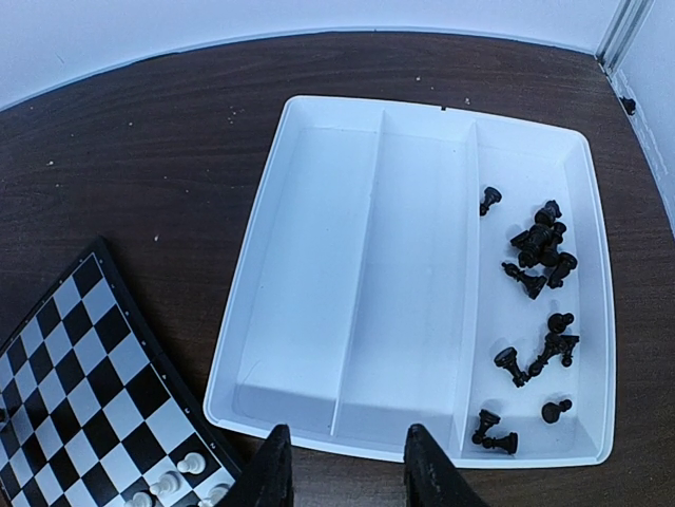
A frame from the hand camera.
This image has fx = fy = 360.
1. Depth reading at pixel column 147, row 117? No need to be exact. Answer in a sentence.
The distance from the camera to pixel column 147, row 117 is 366 millimetres.
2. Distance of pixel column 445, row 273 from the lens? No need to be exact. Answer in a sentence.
The z-distance from the camera to pixel column 445, row 273 is 263 millimetres.
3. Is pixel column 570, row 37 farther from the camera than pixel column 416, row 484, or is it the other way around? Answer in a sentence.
Measured from the camera, the farther of pixel column 570, row 37 and pixel column 416, row 484 is pixel column 570, row 37.
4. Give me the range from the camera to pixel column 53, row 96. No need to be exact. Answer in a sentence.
Measured from the camera, pixel column 53, row 96 is 428 millimetres away.
